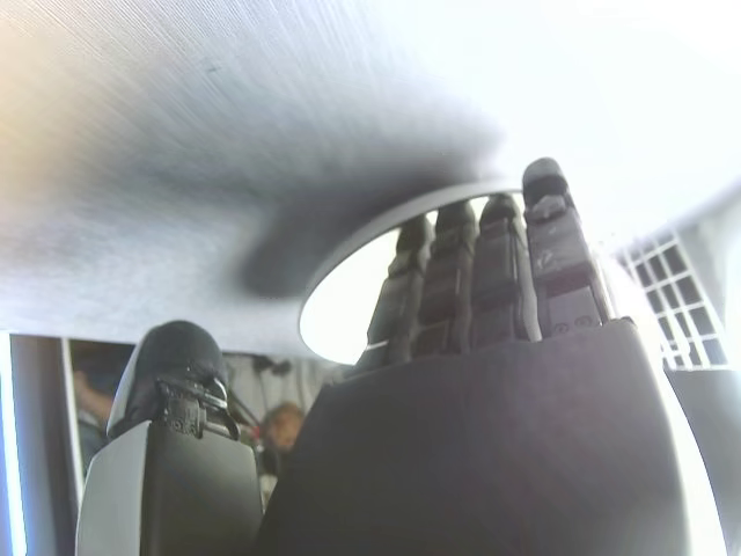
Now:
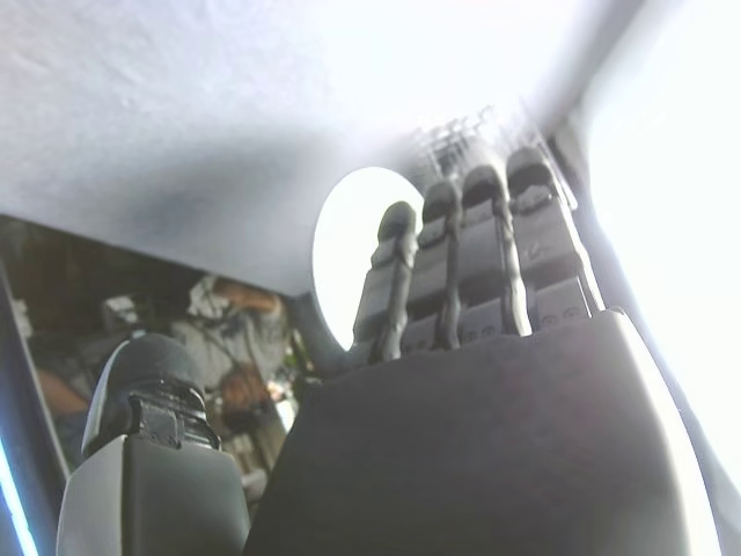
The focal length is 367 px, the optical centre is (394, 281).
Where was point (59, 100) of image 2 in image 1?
[120, 246]
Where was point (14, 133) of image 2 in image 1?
[63, 276]
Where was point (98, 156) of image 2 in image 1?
[163, 287]
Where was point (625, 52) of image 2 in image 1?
out of view
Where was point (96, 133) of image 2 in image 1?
[163, 270]
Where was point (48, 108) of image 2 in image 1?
[105, 254]
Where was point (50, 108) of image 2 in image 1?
[108, 253]
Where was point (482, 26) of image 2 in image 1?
[651, 154]
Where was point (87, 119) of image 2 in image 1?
[153, 260]
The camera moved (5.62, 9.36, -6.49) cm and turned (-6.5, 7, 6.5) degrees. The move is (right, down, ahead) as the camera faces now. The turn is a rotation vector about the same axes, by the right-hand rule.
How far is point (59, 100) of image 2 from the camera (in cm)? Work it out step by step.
In image 1: (120, 246)
Lens distortion: too large to triangulate
Depth by eye ≈ 21.4 cm
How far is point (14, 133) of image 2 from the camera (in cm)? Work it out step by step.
In image 1: (63, 276)
Lens distortion: too large to triangulate
Depth by eye ≈ 21.9 cm
